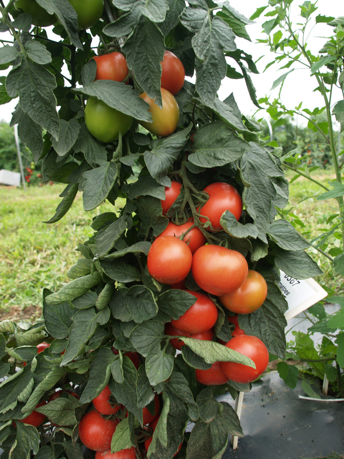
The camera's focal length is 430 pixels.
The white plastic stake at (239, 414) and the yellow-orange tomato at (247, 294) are 30.5 centimetres apart.
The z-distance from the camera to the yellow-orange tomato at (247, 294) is 56.1 centimetres.
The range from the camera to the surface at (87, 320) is 56.9 centimetres.
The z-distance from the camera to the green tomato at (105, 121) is 55.1 centimetres.
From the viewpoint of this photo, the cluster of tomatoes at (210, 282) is 53.1 centimetres away.
